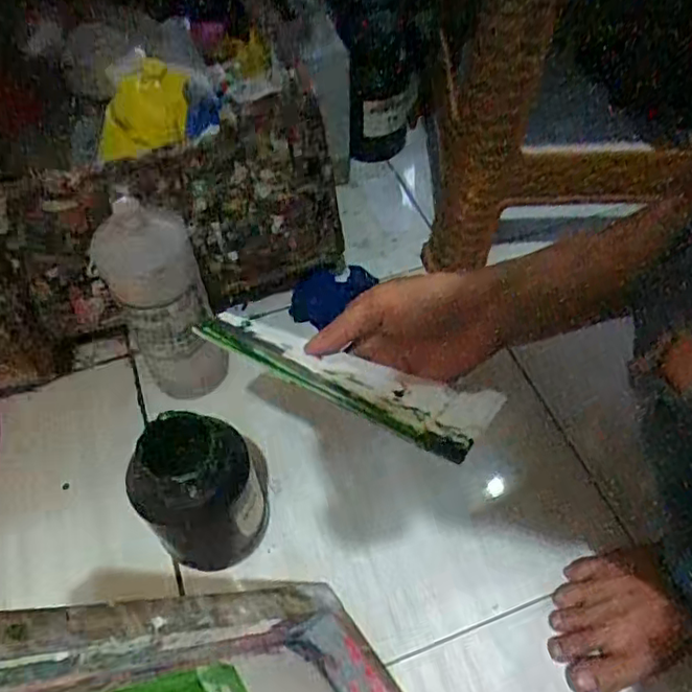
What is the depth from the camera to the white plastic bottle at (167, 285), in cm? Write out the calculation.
Opposite edges: (116, 199), (212, 390)
Actual size across the view ~ 20.2 cm
Apparent size = sqrt((212 - 116)**2 + (390 - 199)**2) = 214 px
Focal length ~ 650 px
Depth = focal length * actual size / apparent size = 650 * 20.2 / 214 = 61.4 cm
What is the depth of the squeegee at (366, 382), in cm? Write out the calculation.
Opposite edges: (193, 329), (494, 418)
Actual size across the view ~ 21.3 cm
Apparent size = sqrt((494 - 193)**2 + (418 - 329)**2) = 314 px
Depth = focal length * actual size / apparent size = 650 * 21.3 / 314 = 44.1 cm
